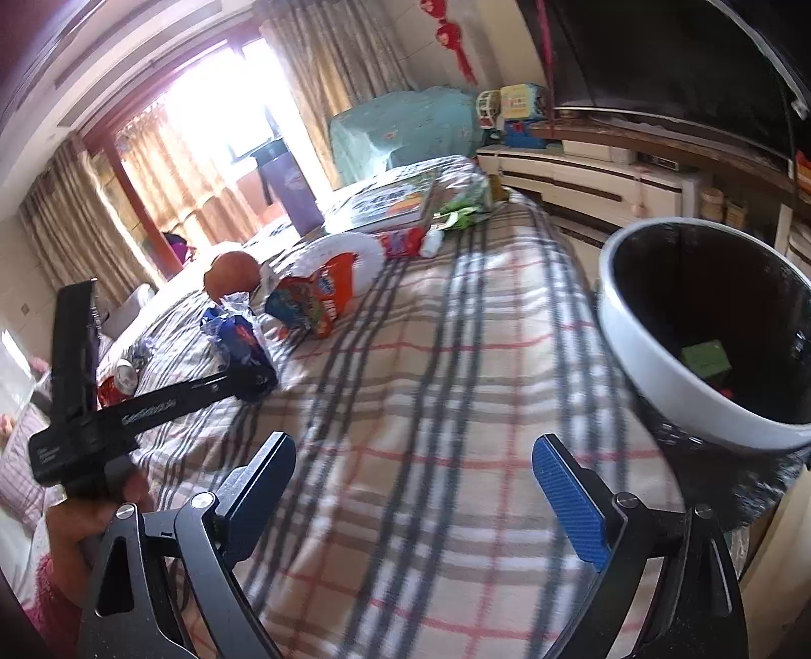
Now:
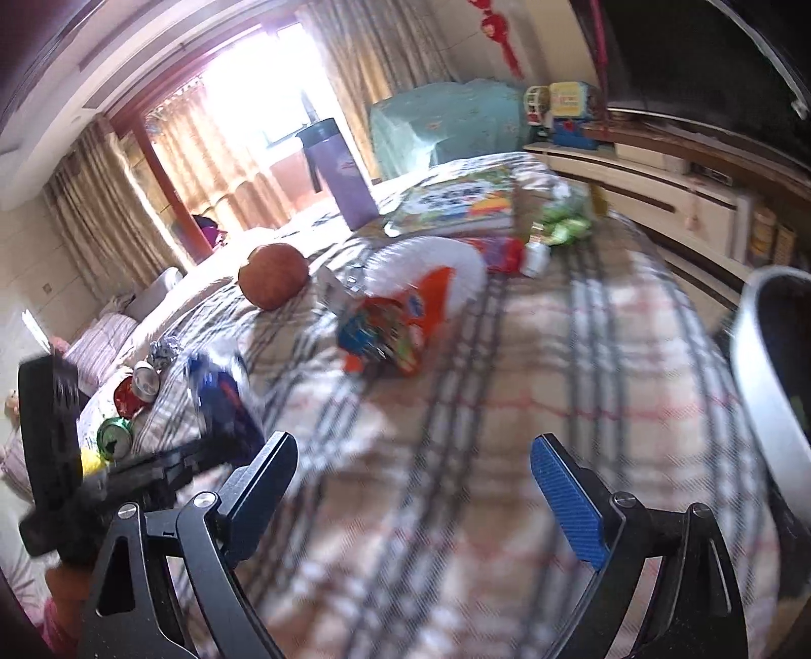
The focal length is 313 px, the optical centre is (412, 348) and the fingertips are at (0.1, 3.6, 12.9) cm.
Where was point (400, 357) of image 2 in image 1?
[315, 323]
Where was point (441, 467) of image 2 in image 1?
[335, 396]
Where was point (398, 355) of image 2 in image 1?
[314, 322]
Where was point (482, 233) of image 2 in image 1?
[393, 227]
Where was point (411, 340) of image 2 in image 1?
[325, 311]
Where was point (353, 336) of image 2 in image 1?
[282, 311]
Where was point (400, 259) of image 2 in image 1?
[316, 251]
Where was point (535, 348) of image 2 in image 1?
[415, 306]
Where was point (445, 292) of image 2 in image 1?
[352, 274]
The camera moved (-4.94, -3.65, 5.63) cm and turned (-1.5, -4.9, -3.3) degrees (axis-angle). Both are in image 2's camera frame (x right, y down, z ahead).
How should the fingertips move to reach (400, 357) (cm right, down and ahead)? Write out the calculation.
In image 1: (315, 323)
Lens distortion: too large to triangulate
Estimated depth ≈ 19.7 cm
Right of the camera = (x - centre x) × depth / focal length = (400 - 412) × 19.7 / 313 = -0.8 cm
Down from the camera = (y - centre y) × depth / focal length = (357 - 348) × 19.7 / 313 = 0.6 cm
Offset = (right, down, depth) - fingertips = (-0.8, 0.6, 19.7) - (0.1, 3.6, 12.9) = (-0.9, -3.0, 6.8) cm
Would the fingertips close on that exact spot? no
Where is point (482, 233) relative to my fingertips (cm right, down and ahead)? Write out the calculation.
In image 1: (393, 227)
Lens distortion: too large to triangulate
Estimated depth ≈ 28.4 cm
Right of the camera ≈ 6.9 cm
Down from the camera ≈ -11.1 cm
Offset = (right, down, depth) - fingertips = (6.9, -11.1, 28.4) - (0.1, 3.6, 12.9) = (6.8, -14.7, 15.5) cm
Would the fingertips close on that exact spot? no
